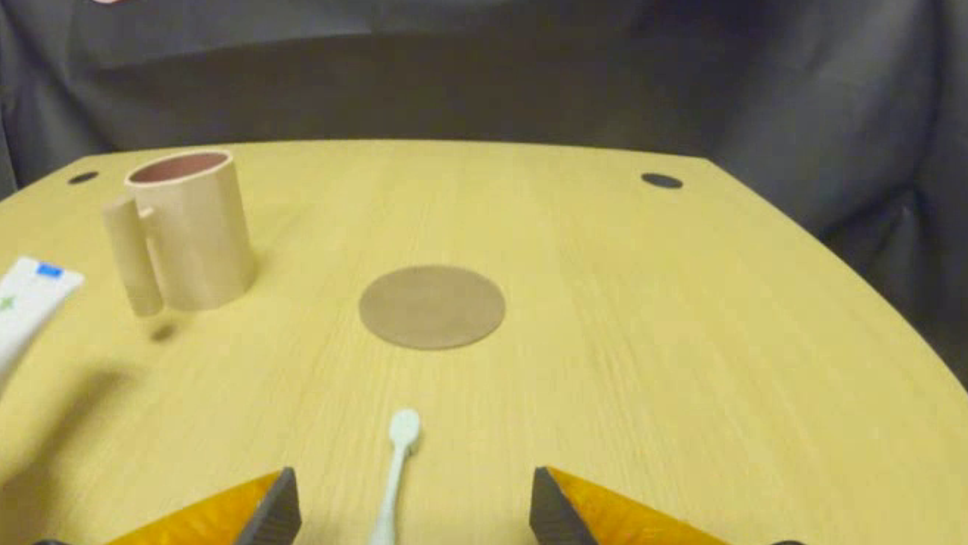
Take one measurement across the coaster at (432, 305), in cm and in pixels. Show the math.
True size ≈ 9.9 cm
Edge pixels: (358, 307), (506, 307)
Size in pixels = 506 - 358 = 148 px
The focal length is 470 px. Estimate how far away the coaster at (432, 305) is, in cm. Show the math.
Distance = focal length * true size / size in pixels = 470 * 9.9 / 148 = 31.4 cm
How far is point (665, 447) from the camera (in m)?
0.199
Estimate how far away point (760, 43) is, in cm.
47.1
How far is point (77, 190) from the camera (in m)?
0.584
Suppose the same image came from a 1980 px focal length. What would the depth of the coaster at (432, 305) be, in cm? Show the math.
Distance = focal length * true size / size in pixels = 1980 * 9.9 / 148 = 132.4 cm
